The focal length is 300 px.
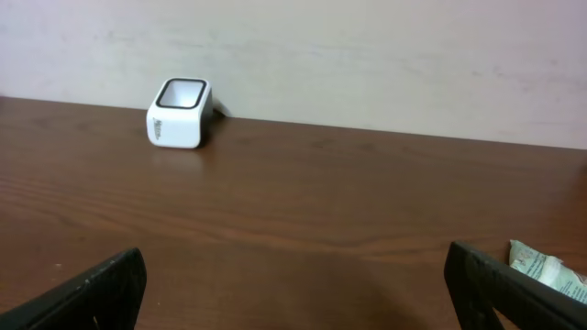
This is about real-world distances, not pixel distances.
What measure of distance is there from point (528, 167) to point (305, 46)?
17.86 inches

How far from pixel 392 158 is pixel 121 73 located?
0.558 metres

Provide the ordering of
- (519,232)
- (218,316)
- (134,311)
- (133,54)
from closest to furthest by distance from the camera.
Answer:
(134,311), (218,316), (519,232), (133,54)

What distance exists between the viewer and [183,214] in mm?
365

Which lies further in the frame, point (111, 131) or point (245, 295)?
point (111, 131)

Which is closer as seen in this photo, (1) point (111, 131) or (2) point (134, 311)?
(2) point (134, 311)

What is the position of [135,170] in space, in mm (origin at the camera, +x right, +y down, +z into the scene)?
(-230, 11, 438)

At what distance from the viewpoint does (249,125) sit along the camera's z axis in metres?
0.604

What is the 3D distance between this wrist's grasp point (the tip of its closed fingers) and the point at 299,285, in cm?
21.0

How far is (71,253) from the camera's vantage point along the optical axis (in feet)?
0.993

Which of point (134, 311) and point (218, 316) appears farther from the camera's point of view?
point (218, 316)

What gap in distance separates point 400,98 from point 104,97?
0.619 metres

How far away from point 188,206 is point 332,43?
381mm

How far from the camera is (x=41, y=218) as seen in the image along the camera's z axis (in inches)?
13.47

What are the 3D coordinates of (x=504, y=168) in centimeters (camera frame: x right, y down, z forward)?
(37.3, 0.8, 51.3)

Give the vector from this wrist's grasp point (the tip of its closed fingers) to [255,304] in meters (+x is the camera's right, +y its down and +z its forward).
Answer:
(-0.032, 0.092, 0.172)

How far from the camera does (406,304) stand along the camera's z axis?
0.906 ft

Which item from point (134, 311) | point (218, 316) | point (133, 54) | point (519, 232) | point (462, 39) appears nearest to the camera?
point (134, 311)

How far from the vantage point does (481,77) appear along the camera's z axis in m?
0.550

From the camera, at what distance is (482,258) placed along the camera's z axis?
8.0 centimetres

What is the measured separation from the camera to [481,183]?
0.467 metres

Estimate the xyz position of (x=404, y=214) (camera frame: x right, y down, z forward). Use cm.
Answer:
(15.0, 6.6, 39.0)

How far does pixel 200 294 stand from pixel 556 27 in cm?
67.7

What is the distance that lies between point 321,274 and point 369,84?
0.400 m

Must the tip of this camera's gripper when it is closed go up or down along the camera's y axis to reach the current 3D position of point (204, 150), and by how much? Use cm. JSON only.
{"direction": "up", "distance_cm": 5.7}

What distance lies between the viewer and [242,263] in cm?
30.7

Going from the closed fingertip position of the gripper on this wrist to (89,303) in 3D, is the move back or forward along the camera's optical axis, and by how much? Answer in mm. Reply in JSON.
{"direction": "back", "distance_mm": 27}
